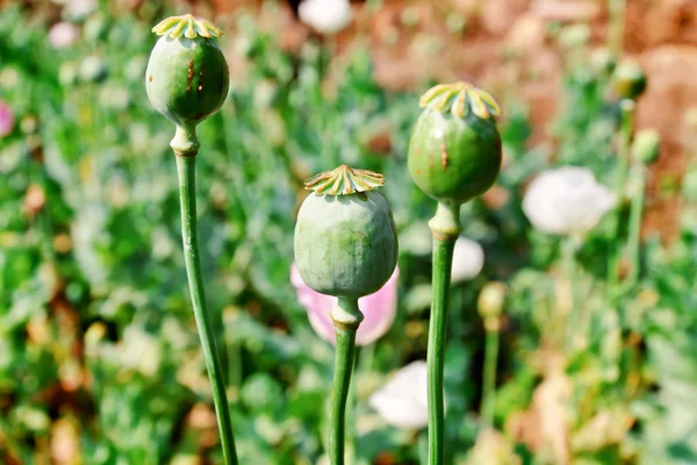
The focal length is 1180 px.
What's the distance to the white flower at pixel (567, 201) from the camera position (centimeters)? 96.6 centimeters
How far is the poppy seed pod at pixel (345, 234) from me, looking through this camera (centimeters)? 47.4 centimeters
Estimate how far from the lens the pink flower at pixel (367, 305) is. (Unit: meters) 0.719 meters
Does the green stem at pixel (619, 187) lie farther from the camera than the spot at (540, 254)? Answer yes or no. no
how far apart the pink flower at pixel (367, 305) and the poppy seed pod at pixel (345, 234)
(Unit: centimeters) 24.9 centimeters
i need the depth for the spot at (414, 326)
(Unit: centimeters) 119.2 centimeters
